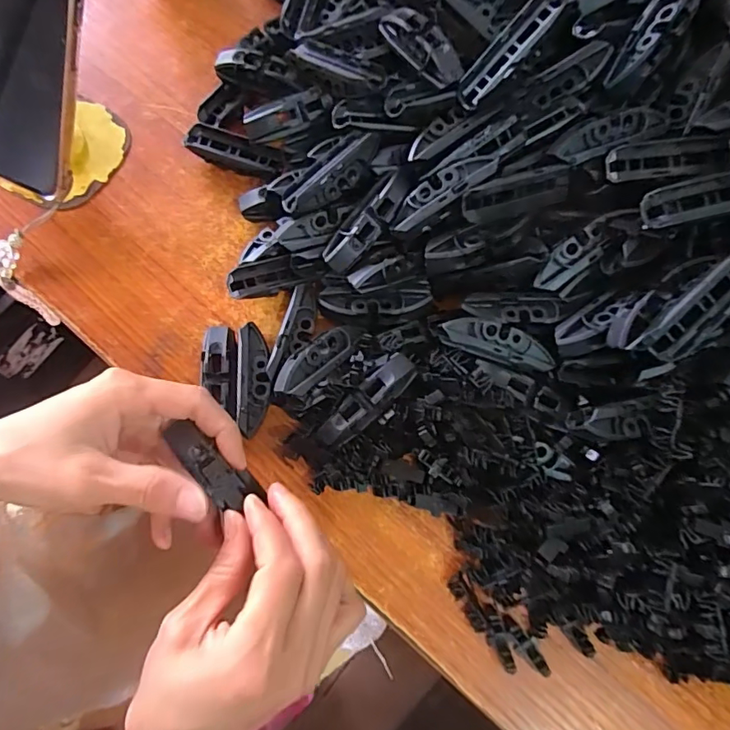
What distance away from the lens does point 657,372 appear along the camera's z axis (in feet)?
1.00

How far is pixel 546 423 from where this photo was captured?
0.32m

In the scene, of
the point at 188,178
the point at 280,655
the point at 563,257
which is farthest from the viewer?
the point at 188,178

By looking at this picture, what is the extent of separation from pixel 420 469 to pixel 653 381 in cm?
14.0

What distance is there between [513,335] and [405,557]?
0.492 ft

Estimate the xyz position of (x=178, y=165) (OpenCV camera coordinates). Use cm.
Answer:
(-13.8, -14.7, 35.6)

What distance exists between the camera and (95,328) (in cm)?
31.5

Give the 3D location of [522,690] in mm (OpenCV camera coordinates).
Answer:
(89, 189, 306)

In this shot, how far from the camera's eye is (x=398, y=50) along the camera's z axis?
332mm

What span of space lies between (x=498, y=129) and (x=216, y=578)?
295 mm

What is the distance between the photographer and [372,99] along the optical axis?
12.87 inches

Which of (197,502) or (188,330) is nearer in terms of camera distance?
(197,502)

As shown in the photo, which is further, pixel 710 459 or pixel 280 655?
pixel 710 459

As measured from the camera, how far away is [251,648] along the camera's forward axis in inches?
7.41

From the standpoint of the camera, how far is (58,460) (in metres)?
0.20

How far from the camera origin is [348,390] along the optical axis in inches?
11.99

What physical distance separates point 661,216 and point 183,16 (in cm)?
38.0

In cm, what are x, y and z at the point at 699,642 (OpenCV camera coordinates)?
(18.0, 15.1, 29.8)

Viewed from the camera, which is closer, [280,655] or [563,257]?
[280,655]

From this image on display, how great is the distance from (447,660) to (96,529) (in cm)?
33.3

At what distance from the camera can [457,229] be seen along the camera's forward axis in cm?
31.3

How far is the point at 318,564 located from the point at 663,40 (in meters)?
0.36

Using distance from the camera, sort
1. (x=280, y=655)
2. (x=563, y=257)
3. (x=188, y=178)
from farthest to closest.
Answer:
(x=188, y=178) → (x=563, y=257) → (x=280, y=655)
